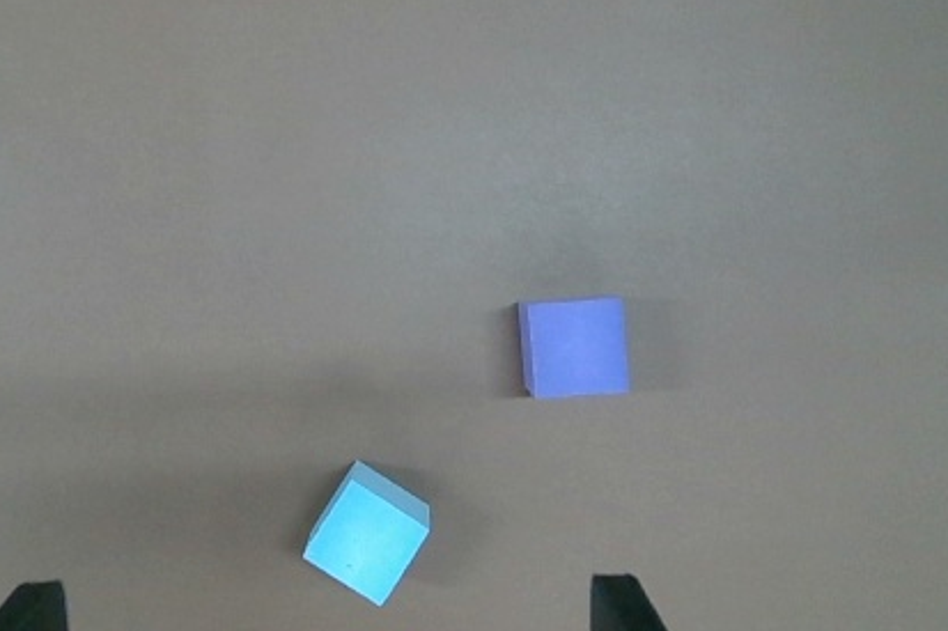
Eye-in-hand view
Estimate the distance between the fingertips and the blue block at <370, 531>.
Approximately 0.411 meters.
